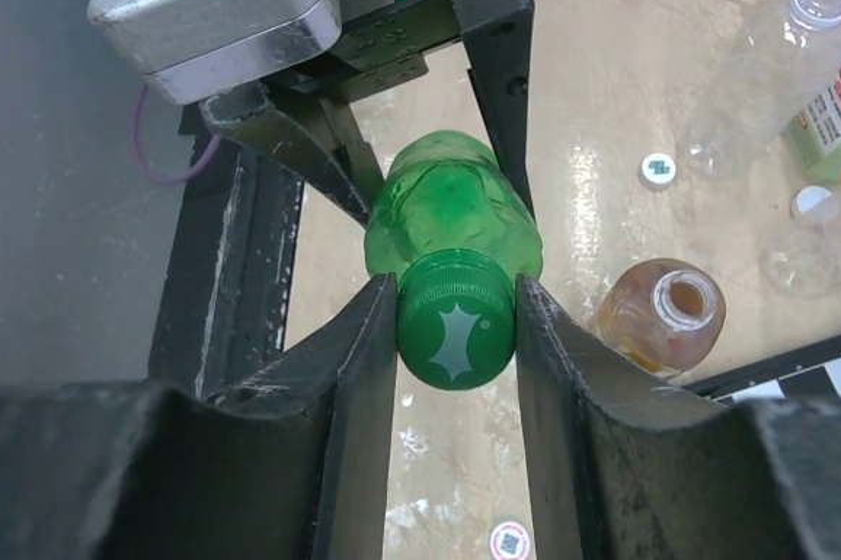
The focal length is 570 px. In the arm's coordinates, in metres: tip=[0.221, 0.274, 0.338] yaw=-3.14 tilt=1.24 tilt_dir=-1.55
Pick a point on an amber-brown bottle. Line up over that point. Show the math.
Amber-brown bottle: at (661, 316)
Where the gripper would land: (458, 288)
Error right in the picture ≈ 0.092 m
Error up in the picture ≈ 0.022 m, after correcting for the viewing angle (in raw pixels, the point is below the landing spot)
Picture right, in the arm's axes = (cos(yaw), sin(yaw)) = (cos(-3.14), sin(-3.14)) = (-1.000, -0.002)
Picture up, in the arm's axes = (-sin(yaw), cos(yaw)) = (0.002, -1.000)
Move = error right × picture right + error up × picture up = 0.092 × (-1.000, -0.002) + 0.022 × (0.002, -1.000) = (-0.092, -0.022) m
New position = tip + move = (0.221, 0.274) + (-0.092, -0.022) = (0.129, 0.252) m
Length of the move = √((-0.092)² + (-0.022)²) = 0.095 m
Already lined up (within 0.02 m)? 0.095 ≥ 0.02, so no
